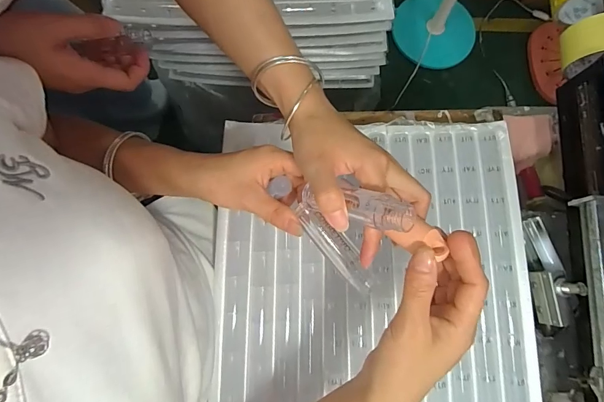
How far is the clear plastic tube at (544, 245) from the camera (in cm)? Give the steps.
Edges: (525, 217), (554, 280)
True size ≈ 8.0 cm
Apparent size = √((554 - 525)² + (280 - 217)²) = 69 px
Focal length ≈ 370 px
Distance from the camera = focal length · true size / apparent size = 370 · 8.0 / 69 = 42.9 cm
